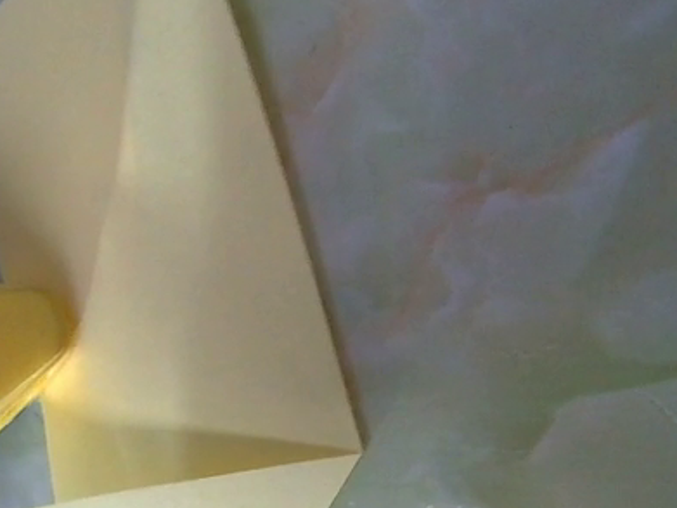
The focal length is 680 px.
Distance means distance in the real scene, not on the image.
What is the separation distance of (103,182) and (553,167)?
90mm

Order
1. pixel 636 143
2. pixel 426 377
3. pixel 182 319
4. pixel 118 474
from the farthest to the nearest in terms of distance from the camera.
pixel 118 474
pixel 182 319
pixel 426 377
pixel 636 143

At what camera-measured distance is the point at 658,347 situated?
3.28 inches

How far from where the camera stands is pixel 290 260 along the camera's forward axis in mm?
112

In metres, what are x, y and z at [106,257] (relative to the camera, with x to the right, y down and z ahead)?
(-0.050, 0.001, 0.140)

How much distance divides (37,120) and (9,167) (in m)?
0.018

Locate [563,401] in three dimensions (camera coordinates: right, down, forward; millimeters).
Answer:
(29, 19, 91)

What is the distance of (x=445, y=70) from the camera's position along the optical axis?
92mm

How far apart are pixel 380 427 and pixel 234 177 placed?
48mm

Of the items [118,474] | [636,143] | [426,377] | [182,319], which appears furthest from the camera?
[118,474]

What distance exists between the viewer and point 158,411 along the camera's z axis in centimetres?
13.9

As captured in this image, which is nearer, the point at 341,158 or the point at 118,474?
the point at 341,158

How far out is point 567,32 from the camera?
0.083m

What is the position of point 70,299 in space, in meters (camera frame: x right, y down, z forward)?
(-0.062, 0.010, 0.150)

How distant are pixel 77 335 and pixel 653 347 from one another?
0.389 ft

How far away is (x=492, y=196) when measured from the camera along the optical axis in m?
0.092

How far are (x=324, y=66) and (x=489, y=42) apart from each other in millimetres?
25

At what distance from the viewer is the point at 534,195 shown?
8.8cm

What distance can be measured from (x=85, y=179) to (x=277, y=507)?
0.078m

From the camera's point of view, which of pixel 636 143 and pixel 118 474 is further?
pixel 118 474

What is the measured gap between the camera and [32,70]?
0.144 meters

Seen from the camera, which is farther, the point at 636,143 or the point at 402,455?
the point at 402,455

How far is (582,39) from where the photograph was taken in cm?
8.2
